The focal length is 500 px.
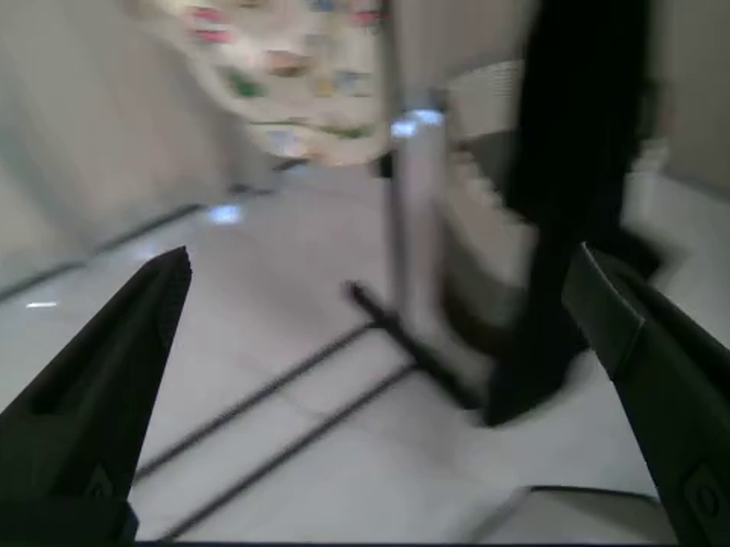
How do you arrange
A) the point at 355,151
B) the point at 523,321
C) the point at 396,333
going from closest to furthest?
1. the point at 355,151
2. the point at 523,321
3. the point at 396,333

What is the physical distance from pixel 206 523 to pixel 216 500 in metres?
0.04

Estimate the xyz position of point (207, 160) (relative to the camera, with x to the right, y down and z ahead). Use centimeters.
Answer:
(-44.3, -31.9, 137.5)

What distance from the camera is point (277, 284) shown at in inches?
48.82

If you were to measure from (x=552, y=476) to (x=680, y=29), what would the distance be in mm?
1111

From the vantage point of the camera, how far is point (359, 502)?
0.86m

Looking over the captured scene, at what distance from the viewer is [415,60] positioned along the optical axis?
5.334ft

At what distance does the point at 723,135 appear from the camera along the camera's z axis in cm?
127.5

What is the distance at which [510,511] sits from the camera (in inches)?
24.57

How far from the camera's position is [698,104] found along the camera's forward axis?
1.28 metres

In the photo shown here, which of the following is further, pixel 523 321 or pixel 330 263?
pixel 330 263

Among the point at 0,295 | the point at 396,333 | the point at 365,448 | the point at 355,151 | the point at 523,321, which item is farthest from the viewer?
the point at 0,295

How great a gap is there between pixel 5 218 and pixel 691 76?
1755mm

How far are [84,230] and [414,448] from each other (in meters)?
1.02

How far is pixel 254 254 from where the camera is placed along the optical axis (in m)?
1.32

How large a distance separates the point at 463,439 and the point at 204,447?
1.627 feet

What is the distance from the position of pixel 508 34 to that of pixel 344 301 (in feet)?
4.35

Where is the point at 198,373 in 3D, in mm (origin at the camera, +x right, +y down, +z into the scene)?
(-366, 219, 1071)

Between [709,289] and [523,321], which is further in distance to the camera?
[709,289]

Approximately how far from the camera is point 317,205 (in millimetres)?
1451

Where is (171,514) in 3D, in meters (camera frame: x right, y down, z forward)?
(-0.346, 0.431, 0.863)

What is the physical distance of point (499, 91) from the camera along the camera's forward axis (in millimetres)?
1045

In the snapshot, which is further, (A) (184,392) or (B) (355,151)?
(A) (184,392)
